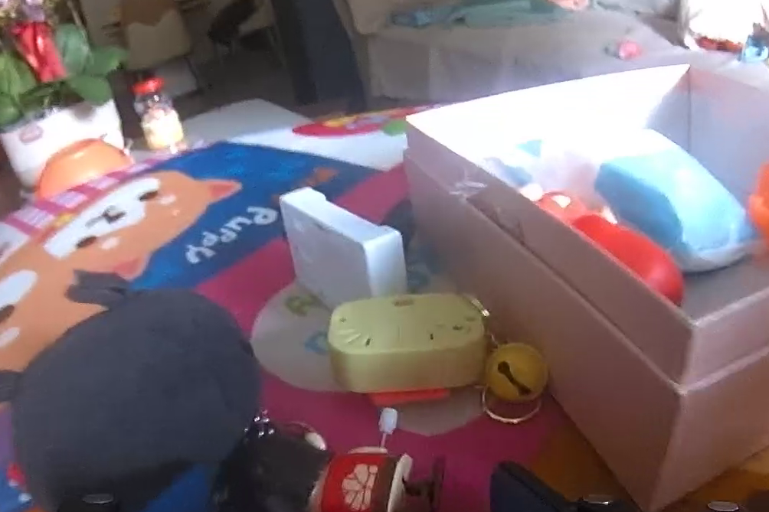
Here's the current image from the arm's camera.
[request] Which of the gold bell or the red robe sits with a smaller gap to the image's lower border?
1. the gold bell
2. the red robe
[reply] 2
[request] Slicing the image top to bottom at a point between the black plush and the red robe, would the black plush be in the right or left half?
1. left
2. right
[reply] 1
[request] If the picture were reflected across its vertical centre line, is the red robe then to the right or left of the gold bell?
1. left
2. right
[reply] 2
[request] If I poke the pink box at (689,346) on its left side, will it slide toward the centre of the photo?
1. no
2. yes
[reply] 1
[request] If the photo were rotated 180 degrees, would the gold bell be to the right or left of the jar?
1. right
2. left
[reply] 2
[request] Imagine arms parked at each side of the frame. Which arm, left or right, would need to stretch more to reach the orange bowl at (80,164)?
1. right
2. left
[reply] 1
